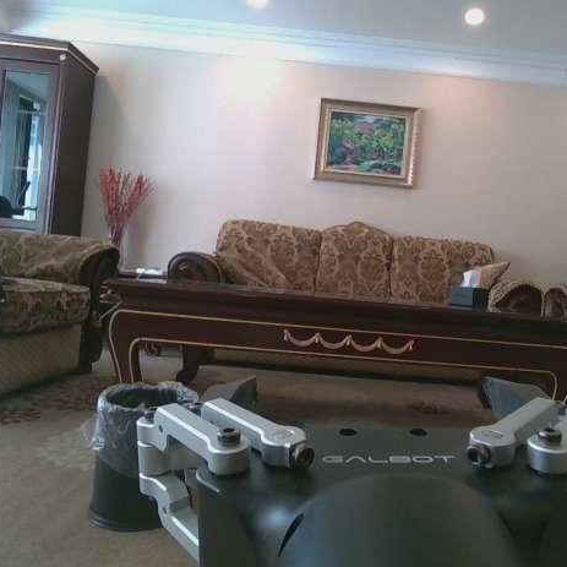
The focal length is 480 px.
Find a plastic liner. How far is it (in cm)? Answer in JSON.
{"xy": [118, 419], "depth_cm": 101.5}
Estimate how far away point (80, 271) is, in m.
2.195
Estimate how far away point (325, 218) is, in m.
3.778
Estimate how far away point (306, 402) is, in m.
2.189
